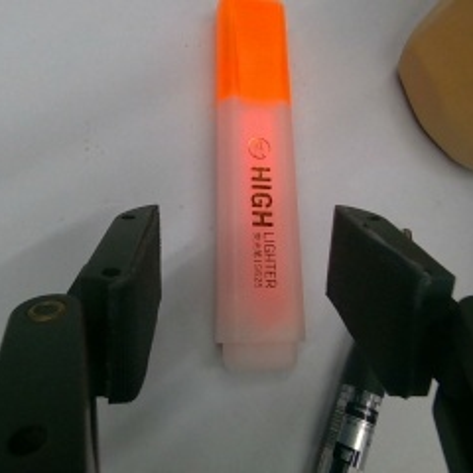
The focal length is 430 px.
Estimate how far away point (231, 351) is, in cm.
11.7
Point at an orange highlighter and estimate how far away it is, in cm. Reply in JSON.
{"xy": [259, 245], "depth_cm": 11.8}
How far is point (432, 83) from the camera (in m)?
0.14
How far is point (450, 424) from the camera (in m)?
0.07
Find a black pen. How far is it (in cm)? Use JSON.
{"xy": [347, 434], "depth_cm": 11.9}
